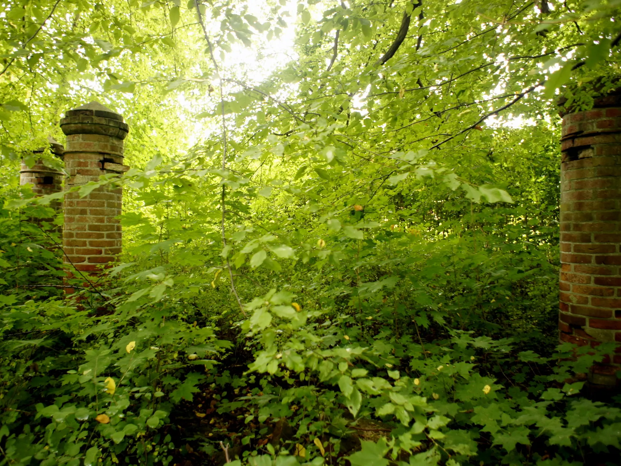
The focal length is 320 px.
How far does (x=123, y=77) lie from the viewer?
6.39m

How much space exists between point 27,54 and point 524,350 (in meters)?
4.79

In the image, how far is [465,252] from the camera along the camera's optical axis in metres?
3.55

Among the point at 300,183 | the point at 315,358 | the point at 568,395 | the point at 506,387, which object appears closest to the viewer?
the point at 315,358

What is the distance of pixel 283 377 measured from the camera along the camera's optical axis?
9.45 feet

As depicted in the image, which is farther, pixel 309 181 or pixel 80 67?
pixel 309 181

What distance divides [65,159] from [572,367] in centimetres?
539

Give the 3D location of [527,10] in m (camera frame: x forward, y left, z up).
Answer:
(2.91, -1.96, 2.01)

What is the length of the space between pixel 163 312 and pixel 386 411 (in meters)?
1.62

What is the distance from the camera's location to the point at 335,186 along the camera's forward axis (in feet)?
13.8

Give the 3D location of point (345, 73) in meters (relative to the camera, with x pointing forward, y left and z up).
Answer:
(4.69, -0.51, 2.35)

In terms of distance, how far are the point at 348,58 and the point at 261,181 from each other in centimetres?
633

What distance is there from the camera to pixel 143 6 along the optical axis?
2.24 meters

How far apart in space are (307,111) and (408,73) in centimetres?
115

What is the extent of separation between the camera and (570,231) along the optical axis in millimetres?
2835

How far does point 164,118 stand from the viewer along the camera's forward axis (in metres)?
8.52

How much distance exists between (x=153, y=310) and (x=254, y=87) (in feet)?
5.71

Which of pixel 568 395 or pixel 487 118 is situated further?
pixel 487 118

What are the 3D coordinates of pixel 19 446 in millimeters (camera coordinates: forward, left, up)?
(1639, 1544, -1131)

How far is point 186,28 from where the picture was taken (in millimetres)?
3155

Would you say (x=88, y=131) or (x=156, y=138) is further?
(x=156, y=138)

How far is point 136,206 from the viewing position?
7585 millimetres

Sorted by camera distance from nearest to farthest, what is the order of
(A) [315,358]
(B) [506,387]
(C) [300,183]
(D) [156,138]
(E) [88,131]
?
(A) [315,358] < (B) [506,387] < (E) [88,131] < (C) [300,183] < (D) [156,138]
